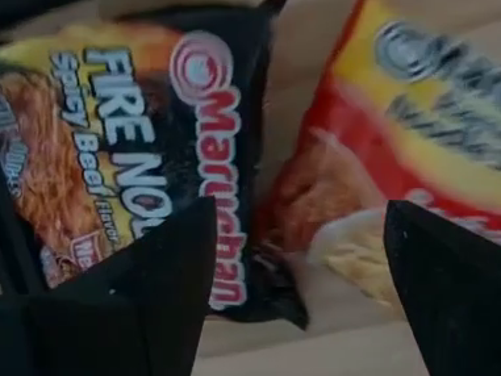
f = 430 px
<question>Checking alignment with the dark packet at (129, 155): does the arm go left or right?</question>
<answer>Left, as far as I can tell.</answer>
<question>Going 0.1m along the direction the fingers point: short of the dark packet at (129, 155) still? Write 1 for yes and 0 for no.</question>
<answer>0</answer>
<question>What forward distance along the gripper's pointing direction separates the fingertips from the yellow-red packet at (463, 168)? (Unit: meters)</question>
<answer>0.036m along the approach axis.</answer>
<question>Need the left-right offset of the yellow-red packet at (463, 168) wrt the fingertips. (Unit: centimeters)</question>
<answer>About 5.6cm to the right.</answer>
